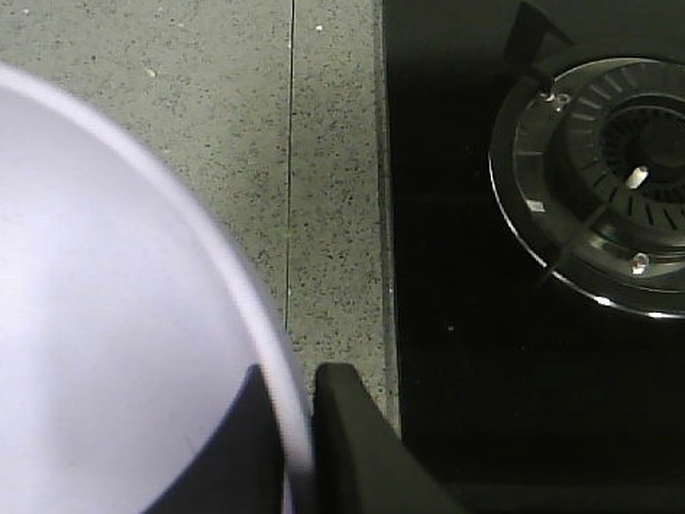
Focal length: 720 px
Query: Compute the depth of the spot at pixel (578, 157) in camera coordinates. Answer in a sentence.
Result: Seen from the camera, the spot at pixel (578, 157) lies at a depth of 39.4 cm.
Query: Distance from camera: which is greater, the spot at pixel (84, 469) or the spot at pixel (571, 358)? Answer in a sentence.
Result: Between the spot at pixel (84, 469) and the spot at pixel (571, 358), the greater distance from the camera belongs to the spot at pixel (571, 358).
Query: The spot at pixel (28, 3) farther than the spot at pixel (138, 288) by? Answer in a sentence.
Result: The spot at pixel (28, 3) is more remote from the camera than the spot at pixel (138, 288) by 33.6 cm.
